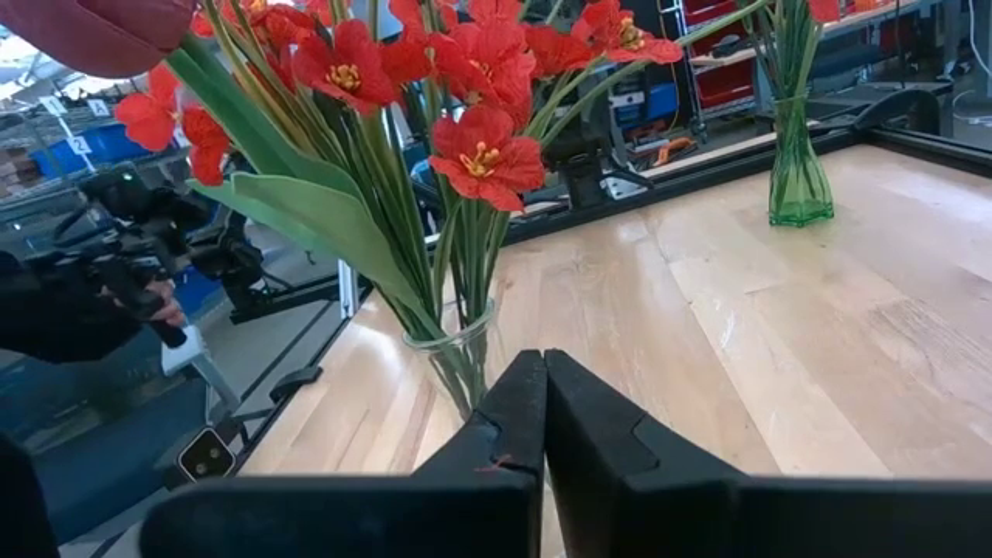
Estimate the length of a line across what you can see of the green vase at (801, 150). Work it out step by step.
Physical size ≈ 12.8 cm
Edge pixels: (801, 96), (801, 227)
Apparent size = 227 − 96 = 131 px
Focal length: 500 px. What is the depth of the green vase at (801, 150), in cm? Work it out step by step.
Distance from the camera = focal length × physical size ÷ apparent size = 500 × 12.8 ÷ 131 = 48.9 cm
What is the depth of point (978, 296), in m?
0.335
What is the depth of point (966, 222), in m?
0.418
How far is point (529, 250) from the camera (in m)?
0.715
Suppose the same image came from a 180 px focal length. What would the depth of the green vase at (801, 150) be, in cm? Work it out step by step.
Distance from the camera = focal length × physical size ÷ apparent size = 180 × 12.8 ÷ 131 = 17.6 cm
